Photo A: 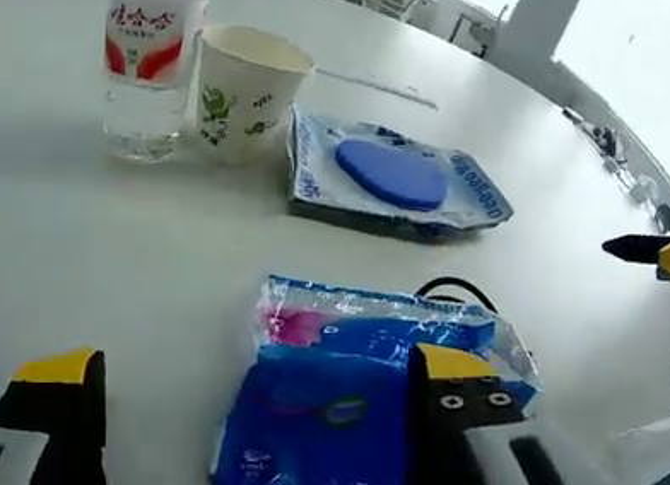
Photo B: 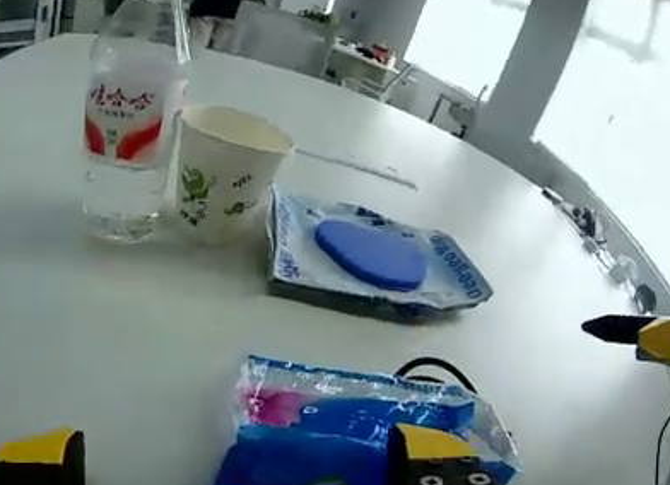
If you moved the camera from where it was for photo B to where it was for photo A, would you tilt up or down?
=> down
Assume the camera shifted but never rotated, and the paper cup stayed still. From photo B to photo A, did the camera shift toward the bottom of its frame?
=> yes
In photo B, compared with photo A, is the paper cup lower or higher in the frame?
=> lower
